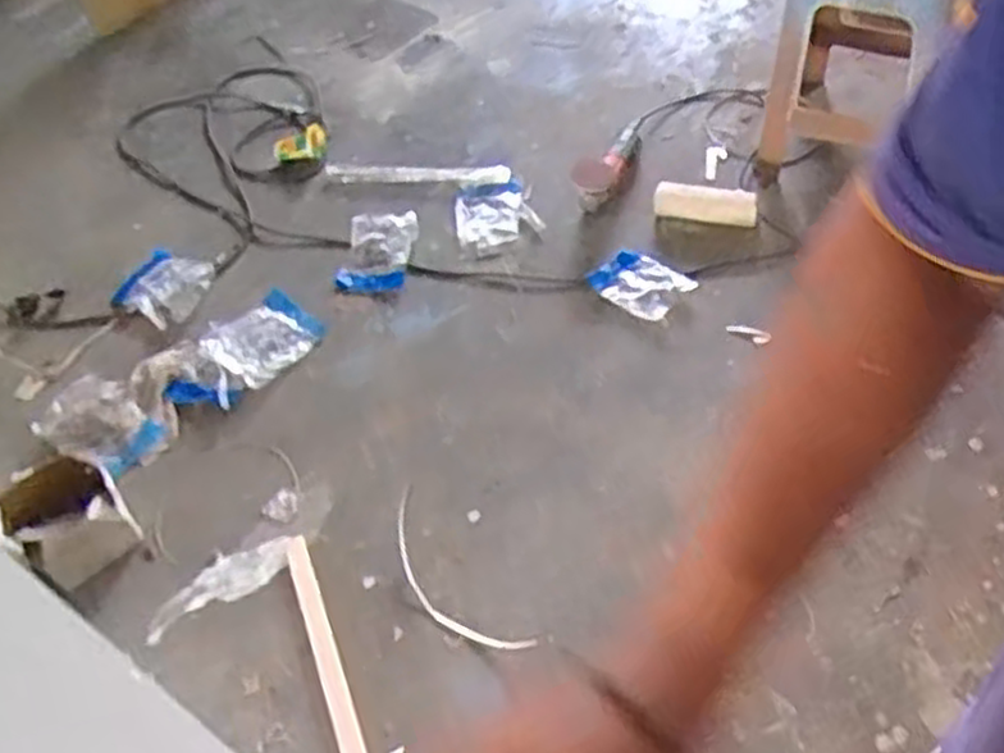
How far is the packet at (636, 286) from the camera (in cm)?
176.9
